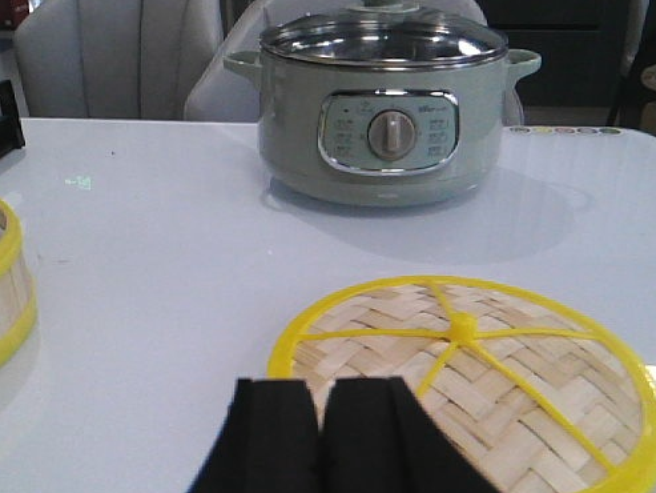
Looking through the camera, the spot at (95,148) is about 79.1 centimetres away.
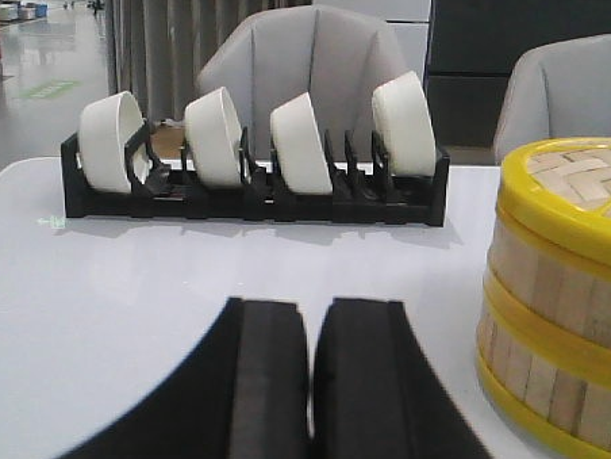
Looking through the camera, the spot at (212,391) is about 8.8 centimetres away.
